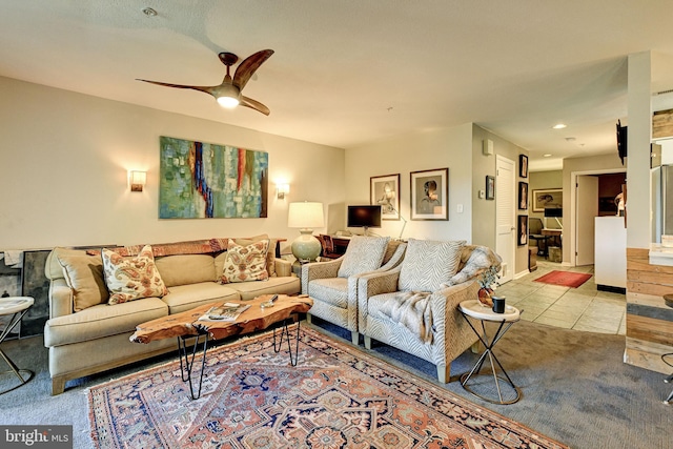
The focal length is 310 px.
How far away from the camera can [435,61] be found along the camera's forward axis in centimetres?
256

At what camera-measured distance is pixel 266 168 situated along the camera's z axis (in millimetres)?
4723

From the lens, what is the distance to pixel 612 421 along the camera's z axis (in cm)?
179

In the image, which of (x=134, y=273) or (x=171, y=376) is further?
(x=134, y=273)

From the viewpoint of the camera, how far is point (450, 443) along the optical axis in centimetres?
162

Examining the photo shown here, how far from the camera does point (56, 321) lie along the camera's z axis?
2146mm

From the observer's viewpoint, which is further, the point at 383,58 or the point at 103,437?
the point at 383,58

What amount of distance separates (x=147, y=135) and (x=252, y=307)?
264cm

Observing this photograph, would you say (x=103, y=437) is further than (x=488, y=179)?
No

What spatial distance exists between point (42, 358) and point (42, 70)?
8.11ft

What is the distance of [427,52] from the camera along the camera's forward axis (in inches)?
95.0

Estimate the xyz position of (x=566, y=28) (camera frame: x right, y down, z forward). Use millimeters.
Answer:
(1561, -1329, 2119)

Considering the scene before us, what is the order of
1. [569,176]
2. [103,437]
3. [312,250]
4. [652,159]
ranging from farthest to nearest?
[569,176], [312,250], [652,159], [103,437]

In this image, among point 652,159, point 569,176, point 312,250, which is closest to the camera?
point 652,159

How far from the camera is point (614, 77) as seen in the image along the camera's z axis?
2.88 meters

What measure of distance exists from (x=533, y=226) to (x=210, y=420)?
10.0m

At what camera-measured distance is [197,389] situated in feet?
6.92

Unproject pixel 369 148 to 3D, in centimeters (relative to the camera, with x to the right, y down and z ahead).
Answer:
(59, -135, 555)

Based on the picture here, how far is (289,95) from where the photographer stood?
3.29 meters

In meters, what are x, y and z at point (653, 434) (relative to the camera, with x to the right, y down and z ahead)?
(1.71, 1.14, 1.69)

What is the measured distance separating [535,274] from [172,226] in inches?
252

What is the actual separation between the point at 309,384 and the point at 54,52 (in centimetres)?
319

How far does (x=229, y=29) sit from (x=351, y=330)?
2.57 m
